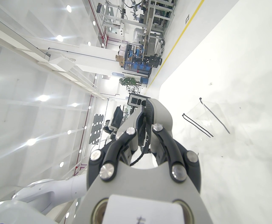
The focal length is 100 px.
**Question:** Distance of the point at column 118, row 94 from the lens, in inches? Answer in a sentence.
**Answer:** The point at column 118, row 94 appears at a camera distance of 267.6 inches.

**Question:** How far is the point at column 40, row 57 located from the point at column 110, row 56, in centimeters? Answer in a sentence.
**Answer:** The 3D distance between the point at column 40, row 57 and the point at column 110, row 56 comes to 264.9 centimeters.

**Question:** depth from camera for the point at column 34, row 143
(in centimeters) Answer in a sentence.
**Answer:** The distance from the camera to the point at column 34, row 143 is 372.6 centimeters.

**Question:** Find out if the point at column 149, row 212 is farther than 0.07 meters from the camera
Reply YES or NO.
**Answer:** NO

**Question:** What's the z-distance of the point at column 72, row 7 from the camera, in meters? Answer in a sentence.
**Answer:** Relative to the camera, the point at column 72, row 7 sits at a depth of 4.212 meters.

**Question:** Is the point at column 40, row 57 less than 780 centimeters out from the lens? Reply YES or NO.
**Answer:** YES

